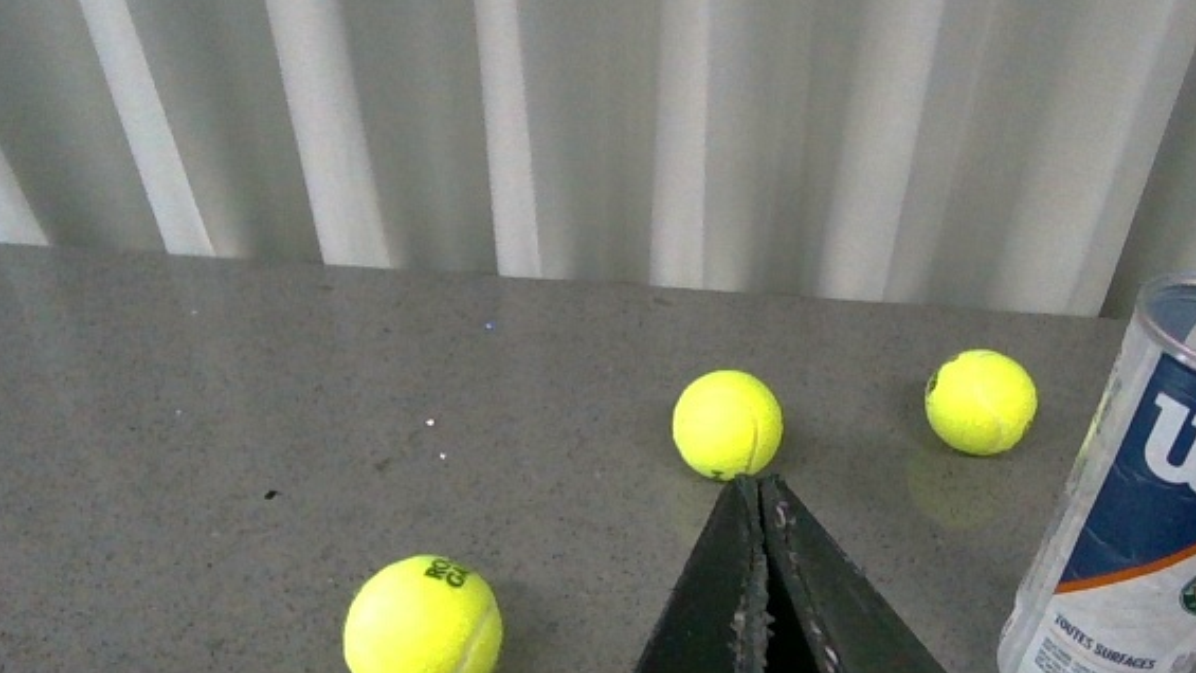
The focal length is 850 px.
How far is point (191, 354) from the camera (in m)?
0.611
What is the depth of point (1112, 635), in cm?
33.4
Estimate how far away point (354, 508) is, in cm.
48.3
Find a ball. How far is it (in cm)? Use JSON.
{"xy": [422, 623], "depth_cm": 34.7}
